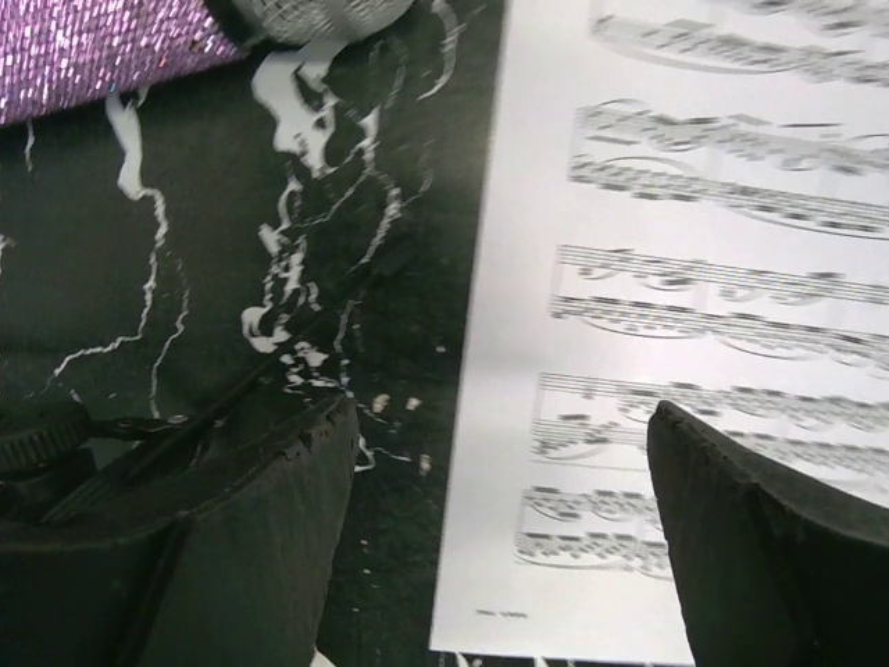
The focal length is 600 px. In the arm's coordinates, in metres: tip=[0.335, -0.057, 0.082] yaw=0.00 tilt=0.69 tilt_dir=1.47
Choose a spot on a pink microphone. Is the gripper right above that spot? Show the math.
Pink microphone: pixel (36, 56)
Going straight down, the gripper lands at: (488, 353)
Gap right in the picture ≈ -0.122 m
Gap up in the picture ≈ 0.089 m
Picture right, in the arm's axes = (cos(yaw), sin(yaw)) = (cos(0.00), sin(0.00)) = (1.000, 0.000)
Picture up, in the arm's axes = (-sin(yaw), cos(yaw)) = (0.000, 1.000)
Move = gap right × picture right + gap up × picture up = -0.122 × (1.000, 0.000) + 0.089 × (0.000, 1.000) = (-0.122, 0.089) m
New position = tip + move = (0.335, -0.057) + (-0.122, 0.089) = (0.213, 0.032) m
Distance to move = √((-0.122)² + 0.089²) = 0.151 m
Lined up (within 0.02 m)? 0.151 ≥ 0.02, so no
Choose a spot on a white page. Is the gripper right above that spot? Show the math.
White page: pixel (850, 295)
Going straight down, the gripper lands at: (488, 353)
Gap right in the picture ≈ 0.134 m
Gap up in the picture ≈ 0.020 m
Picture right, in the arm's axes = (cos(yaw), sin(yaw)) = (cos(0.00), sin(0.00)) = (1.000, 0.000)
Picture up, in the arm's axes = (-sin(yaw), cos(yaw)) = (0.000, 1.000)
Move = gap right × picture right + gap up × picture up = 0.134 × (1.000, 0.000) + 0.020 × (0.000, 1.000) = (0.134, 0.020) m
New position = tip + move = (0.335, -0.057) + (0.134, 0.020) = (0.469, -0.037) m
Distance to move = √(0.134² + 0.020²) = 0.135 m
Lined up (within 0.02 m)? 0.135 ≥ 0.02, so no
